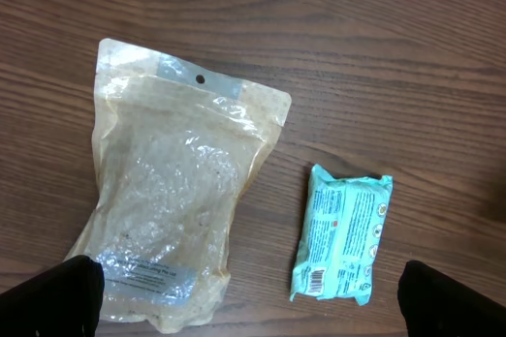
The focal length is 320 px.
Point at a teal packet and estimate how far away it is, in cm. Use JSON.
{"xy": [348, 200], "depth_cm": 27.5}
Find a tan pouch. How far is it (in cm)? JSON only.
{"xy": [191, 120], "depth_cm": 25.1}
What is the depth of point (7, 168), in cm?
26.2
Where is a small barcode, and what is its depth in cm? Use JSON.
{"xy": [316, 285], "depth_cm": 28.9}
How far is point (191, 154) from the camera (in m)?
0.248
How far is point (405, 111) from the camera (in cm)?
30.5
